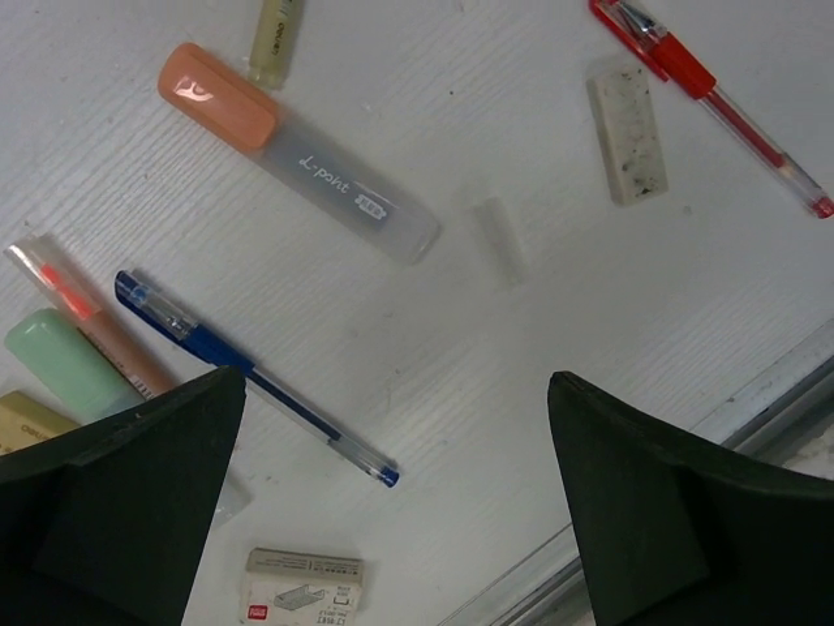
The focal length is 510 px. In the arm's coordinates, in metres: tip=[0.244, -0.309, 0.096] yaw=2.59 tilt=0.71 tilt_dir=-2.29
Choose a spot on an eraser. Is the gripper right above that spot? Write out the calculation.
Eraser: at (620, 94)
Going straight down, the gripper lands at: (375, 327)
Gap right in the image ~ 0.098 m
Gap up in the image ~ 0.096 m
Image right, in the arm's axes = (cos(yaw), sin(yaw)) = (cos(2.59), sin(2.59)) = (-0.852, 0.524)
Image up, in the arm's axes = (-sin(yaw), cos(yaw)) = (-0.524, -0.852)
Move = gap right * image right + gap up * image up = 0.098 * (-0.852, 0.524) + 0.096 * (-0.524, -0.852) = (-0.134, -0.030) m
Goal = tip + move = (0.244, -0.309) + (-0.134, -0.030) = (0.110, -0.339) m
Distance to move = sqrt((-0.134)**2 + (-0.030)**2) = 0.137 m
Lined up (within 0.02 m)? 0.137 >= 0.02, so no
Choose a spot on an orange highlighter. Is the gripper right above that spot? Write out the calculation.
Orange highlighter: at (198, 84)
Going straight down, the gripper lands at: (375, 327)
Gap right in the image ~ -0.063 m
Gap up in the image ~ 0.095 m
Image right, in the arm's axes = (cos(yaw), sin(yaw)) = (cos(2.59), sin(2.59)) = (-0.852, 0.524)
Image up, in the arm's axes = (-sin(yaw), cos(yaw)) = (-0.524, -0.852)
Move = gap right * image right + gap up * image up = -0.063 * (-0.852, 0.524) + 0.095 * (-0.524, -0.852) = (0.004, -0.114) m
Goal = tip + move = (0.244, -0.309) + (0.004, -0.114) = (0.248, -0.423) m
Distance to move = sqrt(0.004**2 + (-0.114)**2) = 0.114 m
Lined up (within 0.02 m)? 0.114 >= 0.02, so no
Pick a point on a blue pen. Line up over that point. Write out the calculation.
Blue pen: at (149, 305)
Going straight down, the gripper lands at: (375, 327)
Gap right in the image ~ -0.092 m
Gap up in the image ~ 0.013 m
Image right, in the arm's axes = (cos(yaw), sin(yaw)) = (cos(2.59), sin(2.59)) = (-0.852, 0.524)
Image up, in the arm's axes = (-sin(yaw), cos(yaw)) = (-0.524, -0.852)
Move = gap right * image right + gap up * image up = -0.092 * (-0.852, 0.524) + 0.013 * (-0.524, -0.852) = (0.072, -0.059) m
Goal = tip + move = (0.244, -0.309) + (0.072, -0.059) = (0.316, -0.368) m
Distance to move = sqrt(0.072**2 + (-0.059)**2) = 0.093 m
Lined up before the move (within 0.02 m)? 0.093 >= 0.02, so no
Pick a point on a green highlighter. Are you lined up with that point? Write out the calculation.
Green highlighter: at (44, 342)
Going straight down, the gripper lands at: (375, 327)
Gap right in the image ~ -0.130 m
Gap up in the image ~ 0.000 m
Image right, in the arm's axes = (cos(yaw), sin(yaw)) = (cos(2.59), sin(2.59)) = (-0.852, 0.524)
Image up, in the arm's axes = (-sin(yaw), cos(yaw)) = (-0.524, -0.852)
Move = gap right * image right + gap up * image up = -0.130 * (-0.852, 0.524) + 0.000 * (-0.524, -0.852) = (0.111, -0.068) m
Goal = tip + move = (0.244, -0.309) + (0.111, -0.068) = (0.355, -0.377) m
Distance to move = sqrt(0.111**2 + (-0.068)**2) = 0.130 m
Lined up (within 0.02 m)? 0.130 >= 0.02, so no
